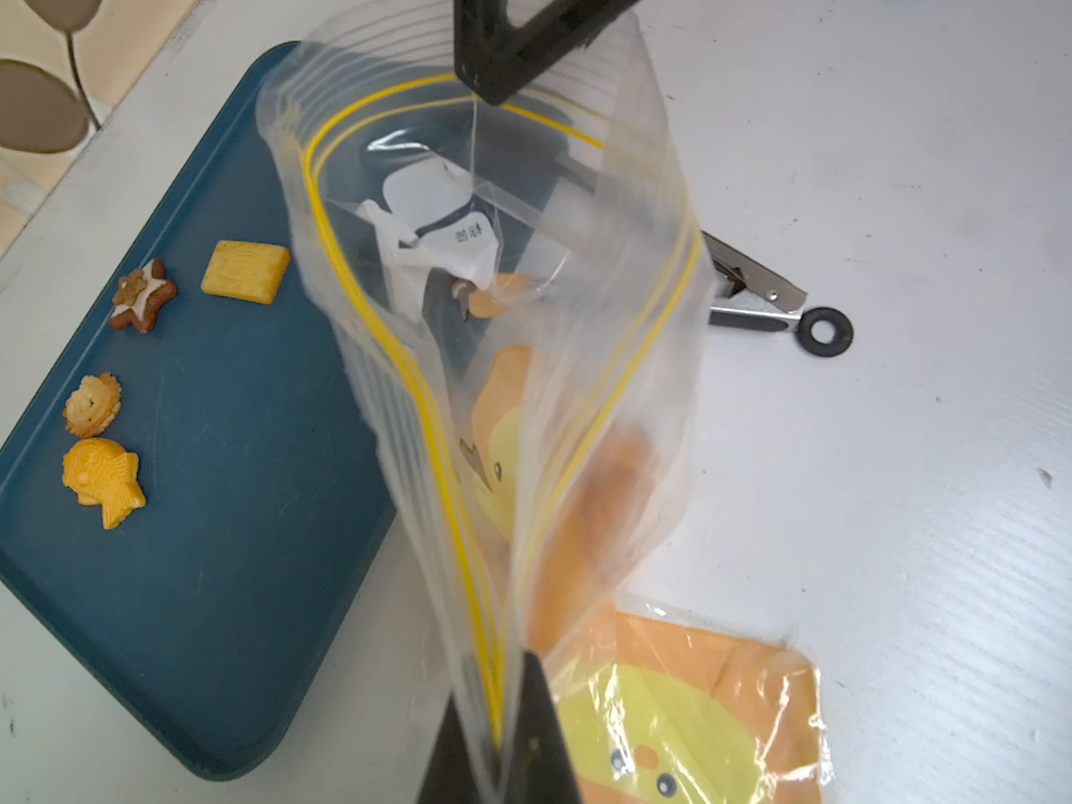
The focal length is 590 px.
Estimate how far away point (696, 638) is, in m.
0.25
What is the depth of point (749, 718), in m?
0.23
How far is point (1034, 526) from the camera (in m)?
0.23
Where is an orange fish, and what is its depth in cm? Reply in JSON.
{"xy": [98, 467], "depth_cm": 33.8}
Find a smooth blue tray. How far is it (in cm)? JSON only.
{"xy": [198, 602], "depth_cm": 31.1}
